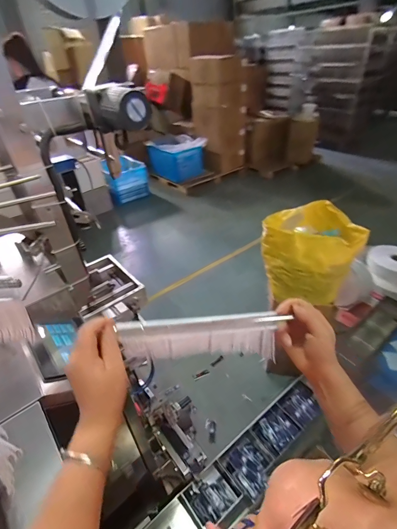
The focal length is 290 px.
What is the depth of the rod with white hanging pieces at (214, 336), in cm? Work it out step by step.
Endpoints: (117, 335), (274, 335)
Real size ~ 22.1 cm
Size in pixels = 274 - 117 = 157 px
Distance = focal length * real size / size in pixels = 290 * 22.1 / 157 = 40.8 cm
